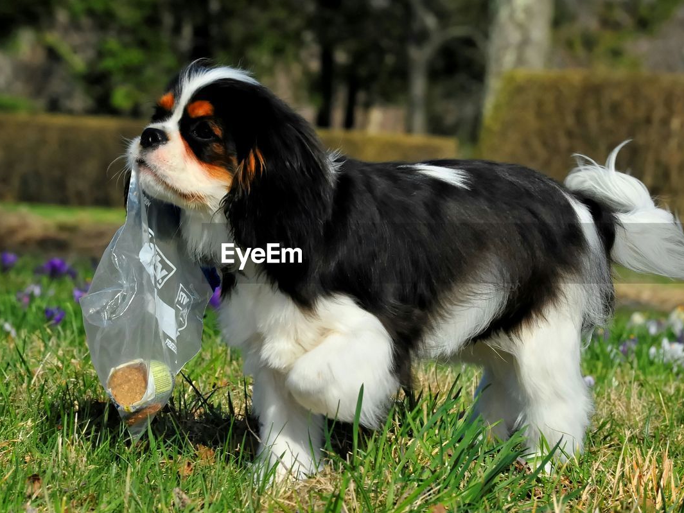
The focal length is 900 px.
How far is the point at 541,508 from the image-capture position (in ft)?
8.63

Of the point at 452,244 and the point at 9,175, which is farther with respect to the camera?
the point at 9,175

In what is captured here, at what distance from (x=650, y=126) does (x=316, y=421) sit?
876 cm

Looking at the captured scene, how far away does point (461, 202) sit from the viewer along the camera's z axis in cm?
312

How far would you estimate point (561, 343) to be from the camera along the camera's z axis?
125 inches

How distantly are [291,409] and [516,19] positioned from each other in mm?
11267

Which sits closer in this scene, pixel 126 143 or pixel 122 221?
pixel 126 143

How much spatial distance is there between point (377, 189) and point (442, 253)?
1.01 feet

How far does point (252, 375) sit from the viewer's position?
3.13 metres

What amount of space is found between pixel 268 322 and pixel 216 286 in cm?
35

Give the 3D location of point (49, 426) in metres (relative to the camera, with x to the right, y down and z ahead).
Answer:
(-1.02, 0.59, 3.14)

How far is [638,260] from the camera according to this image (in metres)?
3.51

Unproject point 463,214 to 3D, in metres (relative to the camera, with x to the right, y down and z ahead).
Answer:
(0.41, -0.14, 3.10)

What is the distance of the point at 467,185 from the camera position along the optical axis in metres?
3.19

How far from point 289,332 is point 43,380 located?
1.22 metres

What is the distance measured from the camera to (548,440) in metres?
3.23

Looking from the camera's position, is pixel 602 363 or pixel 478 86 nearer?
pixel 602 363

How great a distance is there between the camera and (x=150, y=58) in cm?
2173

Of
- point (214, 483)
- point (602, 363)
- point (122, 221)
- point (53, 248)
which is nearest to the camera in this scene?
point (214, 483)

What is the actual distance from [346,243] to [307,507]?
0.81 meters

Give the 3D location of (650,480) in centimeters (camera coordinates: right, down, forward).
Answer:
(99, 72, 292)

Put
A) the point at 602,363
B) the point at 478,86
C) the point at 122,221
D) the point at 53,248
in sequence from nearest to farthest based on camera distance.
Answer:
the point at 602,363, the point at 53,248, the point at 122,221, the point at 478,86

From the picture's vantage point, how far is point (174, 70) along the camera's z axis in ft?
74.2
